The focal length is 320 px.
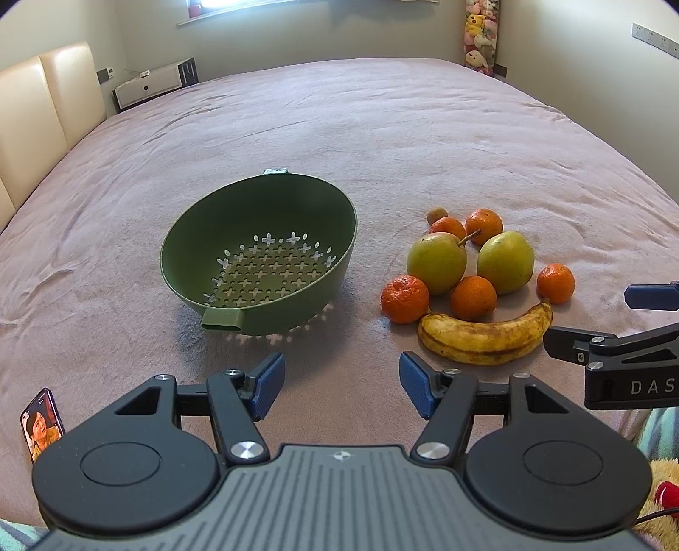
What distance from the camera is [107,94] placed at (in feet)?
4.08

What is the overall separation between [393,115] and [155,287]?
61.4cm

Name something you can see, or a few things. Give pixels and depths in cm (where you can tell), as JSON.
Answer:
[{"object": "spotted banana", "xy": [486, 334], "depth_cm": 24.1}, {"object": "green colander", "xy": [259, 258], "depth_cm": 36.3}, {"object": "white low cabinet", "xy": [153, 86], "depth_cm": 135.7}, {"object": "phone", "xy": [41, 424]}]

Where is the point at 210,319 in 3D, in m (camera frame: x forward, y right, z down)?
(0.210, -0.093, 0.025)

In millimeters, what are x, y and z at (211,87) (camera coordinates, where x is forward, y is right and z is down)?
(1096, -563, -850)

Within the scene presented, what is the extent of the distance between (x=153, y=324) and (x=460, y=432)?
33.1cm

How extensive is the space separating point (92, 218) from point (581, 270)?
819mm

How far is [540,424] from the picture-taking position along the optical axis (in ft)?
0.20

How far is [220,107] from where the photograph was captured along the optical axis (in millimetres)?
839

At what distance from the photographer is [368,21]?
1637mm

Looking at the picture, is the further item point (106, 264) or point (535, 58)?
point (535, 58)

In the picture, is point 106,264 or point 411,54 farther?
point 411,54

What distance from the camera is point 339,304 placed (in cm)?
31.3

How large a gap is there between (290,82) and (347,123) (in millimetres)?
531

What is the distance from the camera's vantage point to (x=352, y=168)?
487mm

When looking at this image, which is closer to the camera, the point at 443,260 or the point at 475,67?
the point at 443,260

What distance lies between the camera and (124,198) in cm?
50.6

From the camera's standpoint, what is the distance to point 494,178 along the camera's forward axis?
452mm
